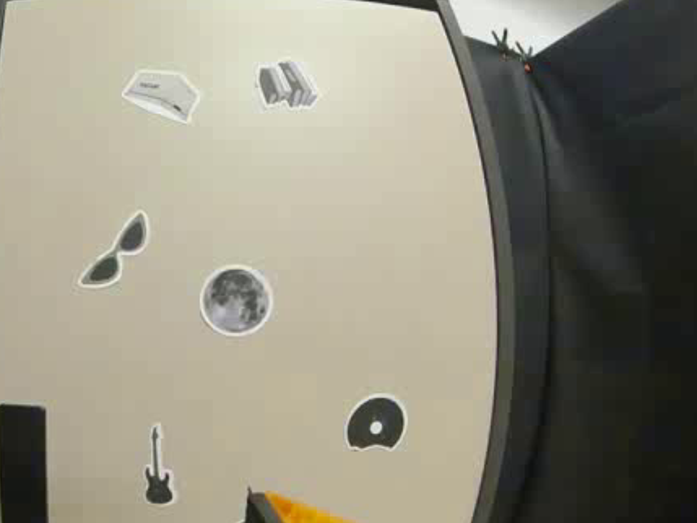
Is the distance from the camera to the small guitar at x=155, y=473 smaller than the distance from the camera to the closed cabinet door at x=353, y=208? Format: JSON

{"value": true}

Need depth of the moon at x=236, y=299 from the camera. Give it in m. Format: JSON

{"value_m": 0.325}

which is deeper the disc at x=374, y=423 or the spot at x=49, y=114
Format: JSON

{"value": "disc at x=374, y=423"}

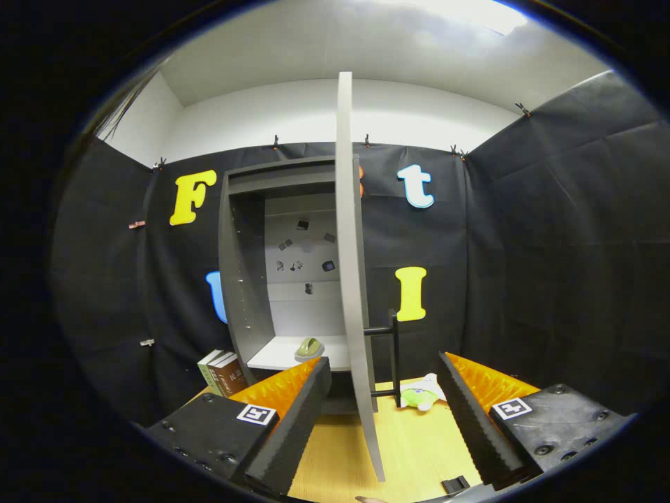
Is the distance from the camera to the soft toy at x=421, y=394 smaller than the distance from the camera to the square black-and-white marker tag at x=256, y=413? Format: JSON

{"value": false}

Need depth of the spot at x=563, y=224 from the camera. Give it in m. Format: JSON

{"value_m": 0.514}

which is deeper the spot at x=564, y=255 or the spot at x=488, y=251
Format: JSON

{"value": "spot at x=488, y=251"}

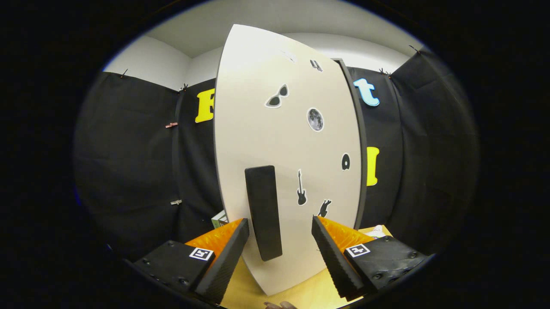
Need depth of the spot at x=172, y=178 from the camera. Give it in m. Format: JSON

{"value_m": 0.850}

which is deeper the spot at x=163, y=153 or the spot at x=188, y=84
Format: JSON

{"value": "spot at x=188, y=84"}

